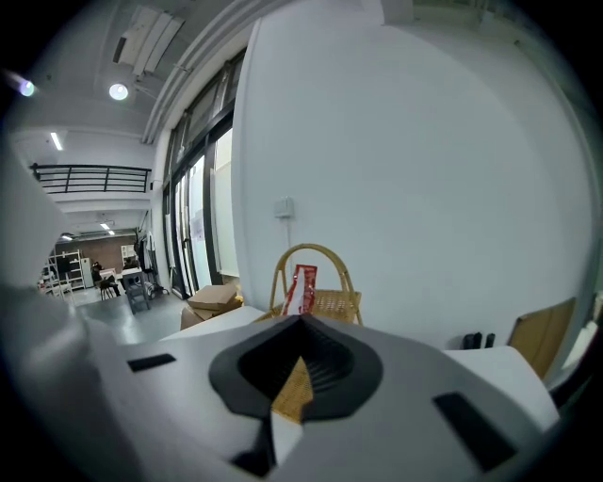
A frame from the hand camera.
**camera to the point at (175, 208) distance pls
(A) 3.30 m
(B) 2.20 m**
B

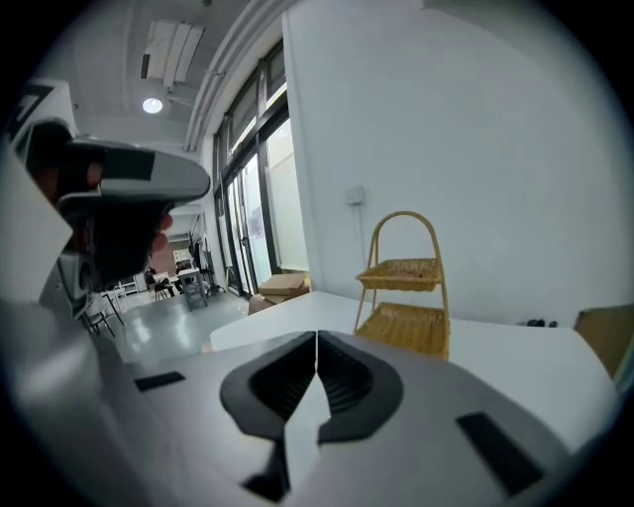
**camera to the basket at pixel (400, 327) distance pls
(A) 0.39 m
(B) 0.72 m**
A

